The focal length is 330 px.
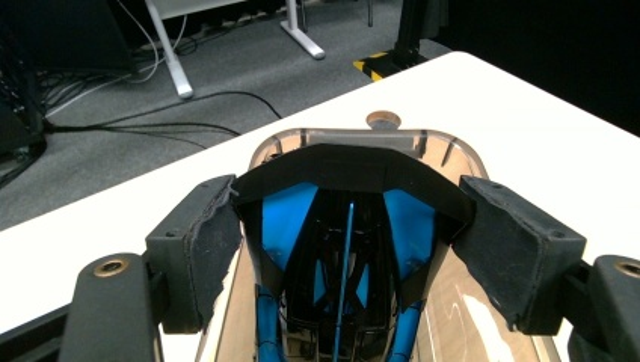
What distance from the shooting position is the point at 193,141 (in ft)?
4.66

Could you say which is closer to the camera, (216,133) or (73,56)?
(216,133)

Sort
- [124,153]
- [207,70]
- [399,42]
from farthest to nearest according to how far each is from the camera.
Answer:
[207,70], [399,42], [124,153]

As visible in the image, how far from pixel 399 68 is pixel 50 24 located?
5.557 feet

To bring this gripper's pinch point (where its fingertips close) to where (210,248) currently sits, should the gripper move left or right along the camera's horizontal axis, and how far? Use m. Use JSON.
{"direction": "left", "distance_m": 0.035}

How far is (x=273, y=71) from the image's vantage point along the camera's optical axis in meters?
1.77

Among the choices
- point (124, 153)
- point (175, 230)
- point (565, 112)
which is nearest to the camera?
point (175, 230)

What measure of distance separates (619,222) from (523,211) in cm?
38.4

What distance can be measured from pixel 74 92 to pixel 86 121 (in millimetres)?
309

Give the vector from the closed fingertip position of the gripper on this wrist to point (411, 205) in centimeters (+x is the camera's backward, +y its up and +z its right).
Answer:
(2.7, 0.1, 1.5)

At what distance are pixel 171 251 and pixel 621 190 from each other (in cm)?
48.6

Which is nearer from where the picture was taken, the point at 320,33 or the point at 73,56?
the point at 73,56

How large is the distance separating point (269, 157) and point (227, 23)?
7.278 ft

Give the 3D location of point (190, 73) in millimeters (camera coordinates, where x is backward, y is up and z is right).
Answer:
(-1797, 596, -710)

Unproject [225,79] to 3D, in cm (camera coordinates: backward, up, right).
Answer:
(-174.2, 54.5, -50.2)

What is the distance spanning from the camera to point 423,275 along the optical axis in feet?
0.30

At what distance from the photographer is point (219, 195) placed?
85 millimetres

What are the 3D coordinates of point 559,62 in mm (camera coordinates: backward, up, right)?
(-1089, 399, 802)

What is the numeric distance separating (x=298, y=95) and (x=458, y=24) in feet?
2.57

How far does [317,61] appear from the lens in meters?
1.82

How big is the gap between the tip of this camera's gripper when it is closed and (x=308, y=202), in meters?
0.03

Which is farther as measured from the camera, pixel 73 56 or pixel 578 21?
pixel 73 56

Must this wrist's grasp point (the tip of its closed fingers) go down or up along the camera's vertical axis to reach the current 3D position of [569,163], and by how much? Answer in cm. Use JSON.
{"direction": "up", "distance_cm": 2.9}

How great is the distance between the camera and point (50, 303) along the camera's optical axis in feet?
1.00

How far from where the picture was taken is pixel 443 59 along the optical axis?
57.9 cm

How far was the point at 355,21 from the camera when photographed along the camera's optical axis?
2.14 m

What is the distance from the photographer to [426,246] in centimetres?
9.0
